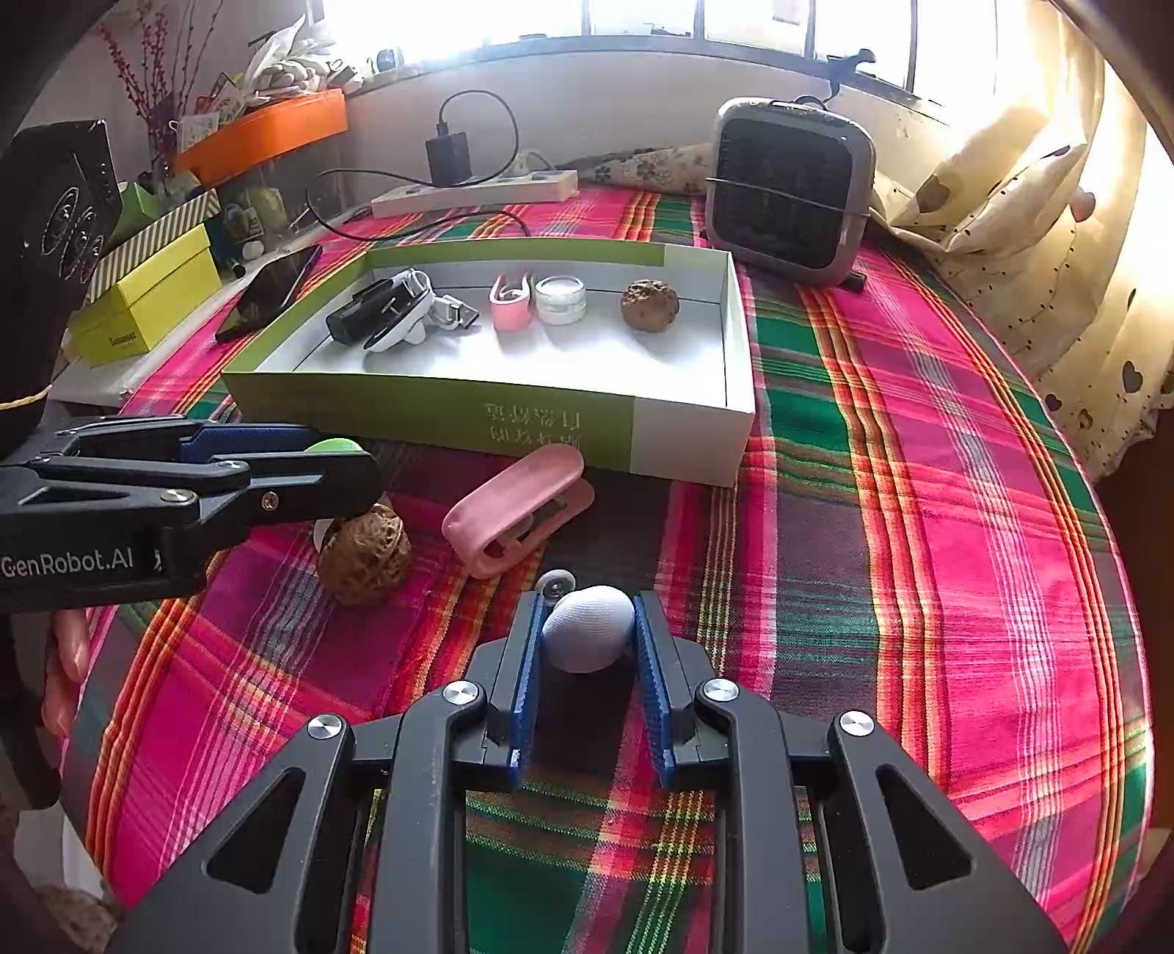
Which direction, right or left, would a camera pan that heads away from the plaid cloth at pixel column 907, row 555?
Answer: Left
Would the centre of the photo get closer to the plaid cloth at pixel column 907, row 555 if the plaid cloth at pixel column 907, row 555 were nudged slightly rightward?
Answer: No
